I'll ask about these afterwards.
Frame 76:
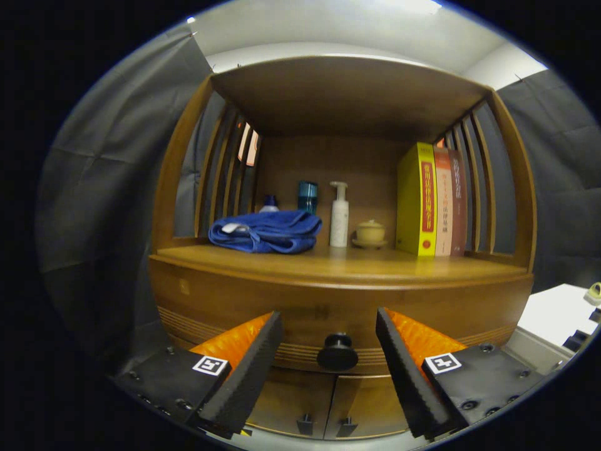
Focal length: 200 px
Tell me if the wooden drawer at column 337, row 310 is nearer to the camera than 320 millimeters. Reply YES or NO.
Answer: YES
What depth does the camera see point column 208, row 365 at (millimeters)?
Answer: The camera is separated from point column 208, row 365 by 64 millimeters.
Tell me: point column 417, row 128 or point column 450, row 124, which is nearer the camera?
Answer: Comparing point column 417, row 128 and point column 450, row 124, the smaller distance from the camera belongs to point column 450, row 124.
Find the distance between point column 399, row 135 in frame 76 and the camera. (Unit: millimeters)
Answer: Along the camera's viewing axis, point column 399, row 135 in frame 76 is 570 millimeters out.
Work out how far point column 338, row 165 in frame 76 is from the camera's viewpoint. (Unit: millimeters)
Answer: Measured from the camera, point column 338, row 165 in frame 76 is 638 millimeters away.
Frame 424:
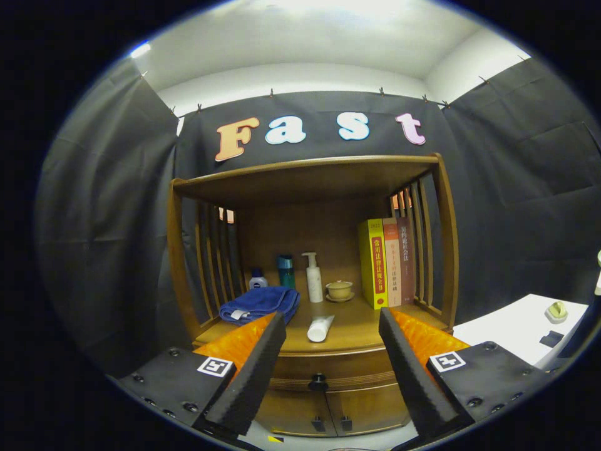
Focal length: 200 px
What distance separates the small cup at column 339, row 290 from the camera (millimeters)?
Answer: The camera sees the small cup at column 339, row 290 at a depth of 639 millimeters.
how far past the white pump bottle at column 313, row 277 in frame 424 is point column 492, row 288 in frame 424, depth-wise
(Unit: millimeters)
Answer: Point column 492, row 288 in frame 424 is farther from the camera than the white pump bottle at column 313, row 277 in frame 424 by 265 millimeters.
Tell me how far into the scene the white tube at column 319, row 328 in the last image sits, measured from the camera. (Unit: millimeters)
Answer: The white tube at column 319, row 328 in the last image lies at roughly 391 millimeters from the camera.
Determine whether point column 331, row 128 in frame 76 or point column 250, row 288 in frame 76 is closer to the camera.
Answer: Of point column 331, row 128 in frame 76 and point column 250, row 288 in frame 76, nearest the camera position is point column 250, row 288 in frame 76.
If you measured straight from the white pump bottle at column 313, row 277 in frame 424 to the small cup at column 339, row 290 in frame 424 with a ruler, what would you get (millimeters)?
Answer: The Euclidean distance from the white pump bottle at column 313, row 277 in frame 424 to the small cup at column 339, row 290 in frame 424 measures 110 millimeters.
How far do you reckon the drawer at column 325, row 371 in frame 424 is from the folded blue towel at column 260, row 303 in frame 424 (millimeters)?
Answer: The real-world distance between the drawer at column 325, row 371 in frame 424 and the folded blue towel at column 260, row 303 in frame 424 is approximately 266 millimeters.
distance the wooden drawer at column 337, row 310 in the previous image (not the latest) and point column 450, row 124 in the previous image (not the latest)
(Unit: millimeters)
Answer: Going straight from the wooden drawer at column 337, row 310 in the previous image (not the latest) to point column 450, row 124 in the previous image (not the latest) covers 622 millimeters.
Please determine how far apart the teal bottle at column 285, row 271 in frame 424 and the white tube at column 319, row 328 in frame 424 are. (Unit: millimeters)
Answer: The straight-line distance between the teal bottle at column 285, row 271 in frame 424 and the white tube at column 319, row 328 in frame 424 is 340 millimeters.
